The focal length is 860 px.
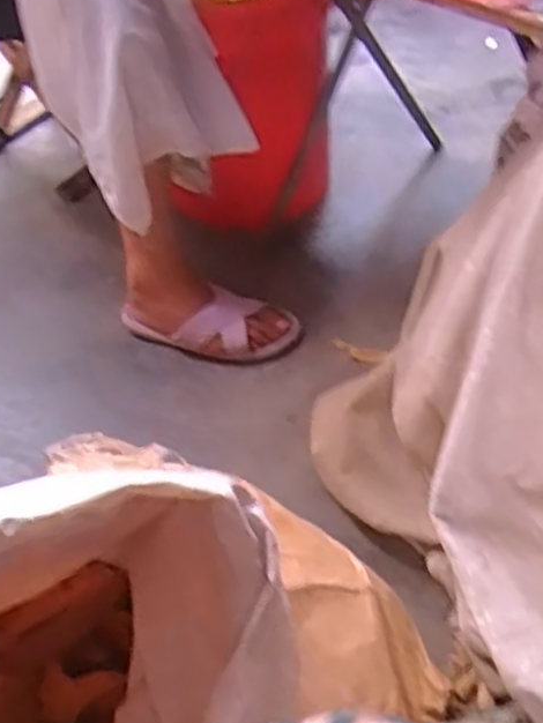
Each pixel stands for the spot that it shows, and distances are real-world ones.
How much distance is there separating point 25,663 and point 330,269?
27.99 inches

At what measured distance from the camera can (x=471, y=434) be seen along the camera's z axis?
2.340 ft

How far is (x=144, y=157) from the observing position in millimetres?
1006

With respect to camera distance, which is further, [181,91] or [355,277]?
[355,277]

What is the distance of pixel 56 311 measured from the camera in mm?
1184

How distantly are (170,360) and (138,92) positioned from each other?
322mm

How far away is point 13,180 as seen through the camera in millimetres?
1372

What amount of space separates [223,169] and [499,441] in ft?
2.001

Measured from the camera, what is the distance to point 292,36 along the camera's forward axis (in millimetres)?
1095

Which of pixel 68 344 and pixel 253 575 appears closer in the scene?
pixel 253 575

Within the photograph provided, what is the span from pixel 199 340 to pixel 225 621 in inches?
21.18

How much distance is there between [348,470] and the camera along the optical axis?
0.873 meters

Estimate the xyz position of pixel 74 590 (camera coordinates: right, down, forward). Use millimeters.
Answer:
(-164, 191, 740)

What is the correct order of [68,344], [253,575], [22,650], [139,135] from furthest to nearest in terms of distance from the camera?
[68,344] → [139,135] → [22,650] → [253,575]

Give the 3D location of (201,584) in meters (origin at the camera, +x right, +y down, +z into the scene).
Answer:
(-0.045, 0.146, 0.575)

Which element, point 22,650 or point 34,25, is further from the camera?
point 34,25

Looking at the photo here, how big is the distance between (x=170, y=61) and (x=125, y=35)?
0.256 feet

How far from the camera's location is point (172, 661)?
0.582 metres

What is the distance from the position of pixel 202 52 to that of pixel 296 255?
1.112 ft

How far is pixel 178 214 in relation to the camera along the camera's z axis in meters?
1.169

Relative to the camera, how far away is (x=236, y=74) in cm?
109.6

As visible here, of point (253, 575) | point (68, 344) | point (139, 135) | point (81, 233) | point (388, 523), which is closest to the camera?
point (253, 575)

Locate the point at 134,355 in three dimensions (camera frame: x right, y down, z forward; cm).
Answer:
(-17.0, -0.9, 108.6)
